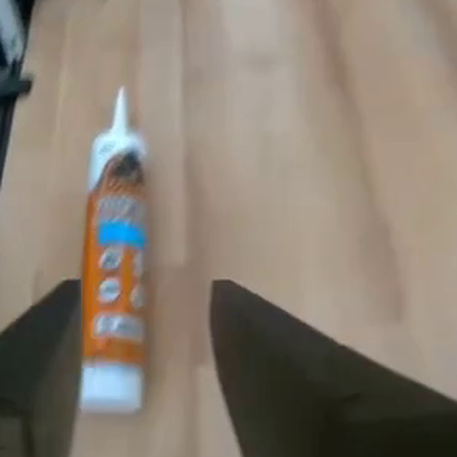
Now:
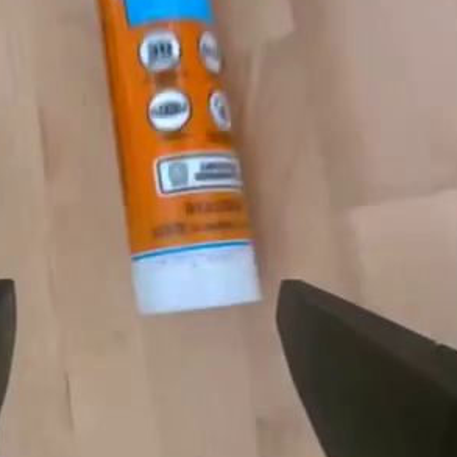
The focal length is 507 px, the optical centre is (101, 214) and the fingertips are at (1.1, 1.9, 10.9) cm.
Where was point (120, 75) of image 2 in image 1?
[88, 266]
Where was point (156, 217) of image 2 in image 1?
[92, 346]
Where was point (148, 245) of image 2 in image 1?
[86, 361]
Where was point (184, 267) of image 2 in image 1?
[105, 376]
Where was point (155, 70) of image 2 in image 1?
[105, 269]
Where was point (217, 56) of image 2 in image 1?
[140, 269]
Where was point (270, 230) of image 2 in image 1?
[156, 368]
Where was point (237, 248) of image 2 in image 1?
[135, 372]
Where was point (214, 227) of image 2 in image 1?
[124, 357]
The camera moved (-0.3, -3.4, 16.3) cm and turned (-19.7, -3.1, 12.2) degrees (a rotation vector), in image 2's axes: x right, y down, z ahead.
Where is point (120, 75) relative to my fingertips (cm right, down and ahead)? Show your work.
Same point in image 1: (88, 266)
Lens distortion: small, but the shift is too small to rely on once the turn is undone
Estimated depth ≈ 20.3 cm
Right of the camera = (x − centre x) × depth ÷ focal length = (120 − 101) × 20.3 ÷ 507 = 0.8 cm
Down from the camera = (y − centre y) × depth ÷ focal length = (75 − 214) × 20.3 ÷ 507 = -5.6 cm
Offset = (right, down, depth) − fingertips = (0.8, -5.6, 20.3) − (1.1, 1.9, 10.9) = (-0.3, -7.5, 9.4) cm
Is that point where the fingertips would close? no
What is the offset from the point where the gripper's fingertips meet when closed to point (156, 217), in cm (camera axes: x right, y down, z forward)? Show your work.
Same point in image 1: (92, 346)
Lens distortion: small
Without the rotation = (92, 346) rotated by (19.7, 3.1, -12.2) degrees = (128, 166)
Parallax in y = 166 − 217 = -51 px
Pixels from centre = 166 − 214 = -48 px
Depth = (focal length × move down − pixels from centre × move ahead) ÷ parallax = (507 × (-3.4) − (-48) × 16.3) ÷ (-51) = (-1723.8 − (-782.4)) ÷ (-51) = -941.4 ÷ (-51) = 18.5 cm
Right of the camera = (x − centre x) × depth ÷ focal length = (156 − 101) × 18.5 ÷ 507 = 2.0 cm
Down from the camera = (y − centre y) × depth ÷ focal length = (217 − 214) × 18.5 ÷ 507 = 0.1 cm
Offset = (right, down, depth) − fingertips = (2.0, 0.1, 18.5) − (1.1, 1.9, 10.9) = (0.9, -1.8, 7.6) cm
Is that point where the fingertips would close? no
